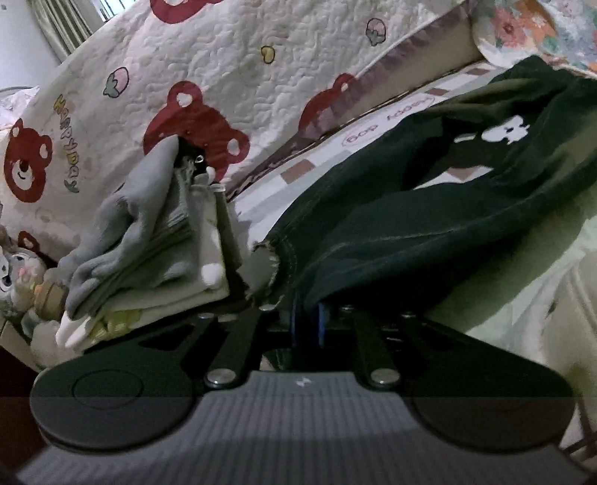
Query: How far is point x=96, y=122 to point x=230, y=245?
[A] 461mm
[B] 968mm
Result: A
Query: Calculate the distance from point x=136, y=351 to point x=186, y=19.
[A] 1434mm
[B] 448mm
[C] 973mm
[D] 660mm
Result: D
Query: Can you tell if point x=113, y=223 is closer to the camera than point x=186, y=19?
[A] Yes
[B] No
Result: A
